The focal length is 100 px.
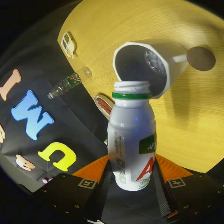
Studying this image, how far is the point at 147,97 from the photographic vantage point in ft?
0.269

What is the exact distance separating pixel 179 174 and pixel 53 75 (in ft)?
2.967

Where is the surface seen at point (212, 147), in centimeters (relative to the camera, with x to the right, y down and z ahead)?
(30.1, 12.9, 17.8)

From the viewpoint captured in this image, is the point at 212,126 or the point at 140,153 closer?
the point at 140,153

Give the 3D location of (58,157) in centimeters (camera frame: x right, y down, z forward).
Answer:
(-48.3, 42.8, 70.6)

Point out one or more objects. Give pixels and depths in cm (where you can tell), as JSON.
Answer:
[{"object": "cup", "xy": [147, 67]}, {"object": "bottle", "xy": [131, 137], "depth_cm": 8.3}, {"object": "table", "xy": [211, 124], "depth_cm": 15.1}]

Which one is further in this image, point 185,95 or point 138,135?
point 185,95

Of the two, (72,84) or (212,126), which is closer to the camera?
(212,126)

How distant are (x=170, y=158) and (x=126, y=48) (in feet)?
2.018

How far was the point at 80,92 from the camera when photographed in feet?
2.499

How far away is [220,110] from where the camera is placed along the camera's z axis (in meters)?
0.115

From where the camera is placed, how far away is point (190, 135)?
23.1cm

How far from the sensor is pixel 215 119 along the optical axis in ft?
0.449

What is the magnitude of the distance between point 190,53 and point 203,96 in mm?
155

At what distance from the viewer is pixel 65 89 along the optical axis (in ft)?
1.390

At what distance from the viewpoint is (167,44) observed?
88mm

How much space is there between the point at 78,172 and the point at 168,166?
10.3cm

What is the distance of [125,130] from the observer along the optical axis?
84 mm
